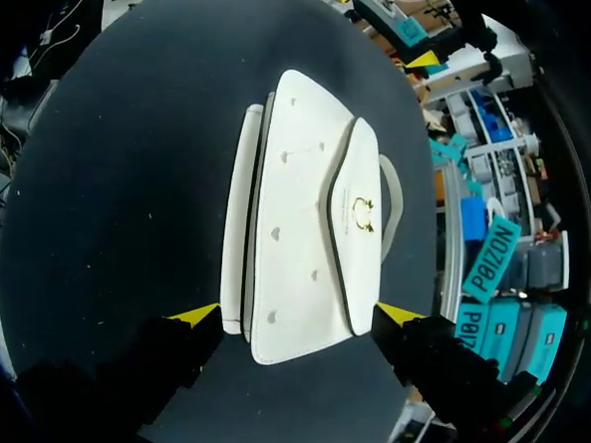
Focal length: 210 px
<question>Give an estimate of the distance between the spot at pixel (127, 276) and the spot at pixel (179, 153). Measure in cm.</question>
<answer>9.8 centimeters.</answer>
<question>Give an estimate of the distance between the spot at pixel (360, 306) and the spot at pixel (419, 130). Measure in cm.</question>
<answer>51.2 centimeters.</answer>
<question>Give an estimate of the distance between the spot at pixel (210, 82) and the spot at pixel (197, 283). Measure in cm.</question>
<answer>17.7 centimeters.</answer>
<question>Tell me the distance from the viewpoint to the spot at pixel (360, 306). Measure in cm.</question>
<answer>14.7 centimeters.</answer>
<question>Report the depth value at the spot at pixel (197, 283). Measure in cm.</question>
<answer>13.7 centimeters.</answer>
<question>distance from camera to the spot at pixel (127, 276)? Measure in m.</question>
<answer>0.107 meters.</answer>
